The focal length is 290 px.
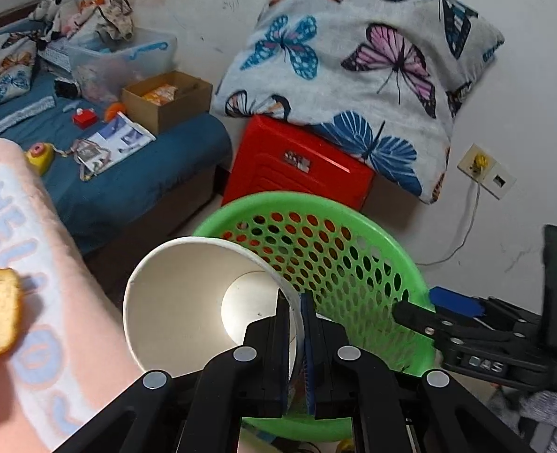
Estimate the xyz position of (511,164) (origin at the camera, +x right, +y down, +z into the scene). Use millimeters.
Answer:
(629, -168, 582)

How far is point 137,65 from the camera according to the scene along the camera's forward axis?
31.69 inches

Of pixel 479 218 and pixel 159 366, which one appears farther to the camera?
pixel 479 218

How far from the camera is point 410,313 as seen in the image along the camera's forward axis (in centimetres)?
19.1

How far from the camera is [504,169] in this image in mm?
600

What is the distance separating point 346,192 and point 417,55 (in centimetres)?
32.2

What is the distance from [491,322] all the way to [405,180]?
1.202 feet

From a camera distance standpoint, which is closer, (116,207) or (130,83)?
(116,207)

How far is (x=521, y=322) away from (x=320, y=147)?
454 mm

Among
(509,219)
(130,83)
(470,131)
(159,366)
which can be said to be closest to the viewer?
(159,366)

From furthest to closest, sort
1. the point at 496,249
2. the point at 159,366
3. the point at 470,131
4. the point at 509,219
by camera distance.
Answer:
the point at 496,249
the point at 509,219
the point at 470,131
the point at 159,366

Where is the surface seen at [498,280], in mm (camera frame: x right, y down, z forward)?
(760, 190, 778)

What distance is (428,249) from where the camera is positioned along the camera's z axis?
86.9 centimetres

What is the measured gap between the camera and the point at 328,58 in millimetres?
505

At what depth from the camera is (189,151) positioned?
847 mm

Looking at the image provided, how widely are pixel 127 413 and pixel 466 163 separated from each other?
0.847 meters

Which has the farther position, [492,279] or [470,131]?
[492,279]

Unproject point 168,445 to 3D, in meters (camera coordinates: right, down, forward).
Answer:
(-0.028, 0.055, 0.053)

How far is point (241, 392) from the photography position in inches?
2.68

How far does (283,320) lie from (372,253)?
0.283m

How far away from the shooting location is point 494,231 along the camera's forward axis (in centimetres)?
70.8

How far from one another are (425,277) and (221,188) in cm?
86.4

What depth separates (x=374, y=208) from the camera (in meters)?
0.895
